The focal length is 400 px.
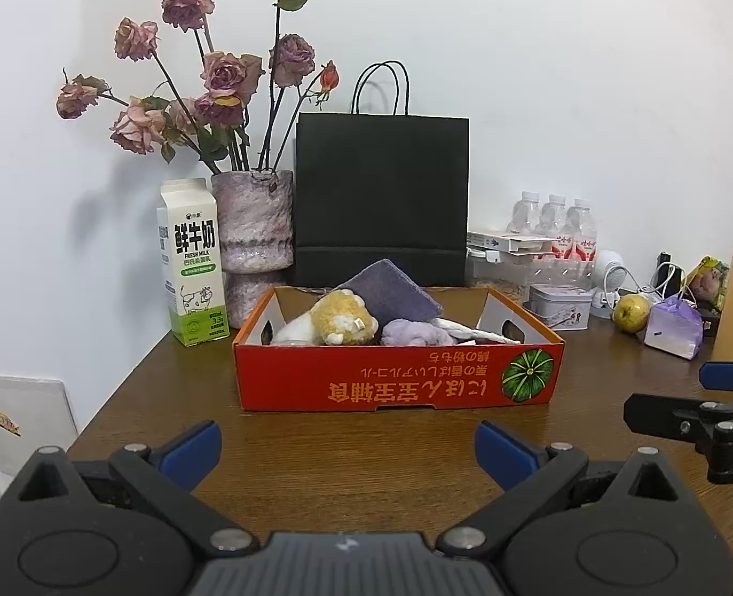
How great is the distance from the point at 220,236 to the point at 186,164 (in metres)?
0.196

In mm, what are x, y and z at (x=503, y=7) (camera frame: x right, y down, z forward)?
(272, -570, 591)

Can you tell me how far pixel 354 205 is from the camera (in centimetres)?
56.7

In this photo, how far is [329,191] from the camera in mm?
559

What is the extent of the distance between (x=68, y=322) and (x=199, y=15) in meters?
0.651

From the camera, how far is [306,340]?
0.424m

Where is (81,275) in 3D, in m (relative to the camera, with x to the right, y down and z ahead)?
(-0.560, -0.055, 0.642)

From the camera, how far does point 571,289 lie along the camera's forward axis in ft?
2.116

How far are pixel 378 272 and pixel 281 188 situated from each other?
0.742ft

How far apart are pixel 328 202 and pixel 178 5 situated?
13.68 inches

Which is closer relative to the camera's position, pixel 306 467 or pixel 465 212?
pixel 306 467

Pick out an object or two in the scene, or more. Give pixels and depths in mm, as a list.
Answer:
- milk carton (194, 268): 510 mm
- black paper bag (380, 198): 567 mm
- yellow plush toy (343, 319): 396 mm
- purple cloth (388, 292): 440 mm
- red cardboard box (399, 381): 366 mm

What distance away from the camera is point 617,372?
46.2cm

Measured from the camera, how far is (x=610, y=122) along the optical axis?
669mm

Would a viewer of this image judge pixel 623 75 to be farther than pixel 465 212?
Yes

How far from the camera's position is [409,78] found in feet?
2.044

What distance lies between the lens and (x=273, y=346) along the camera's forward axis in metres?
0.348

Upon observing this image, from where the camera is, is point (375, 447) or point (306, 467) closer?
point (306, 467)
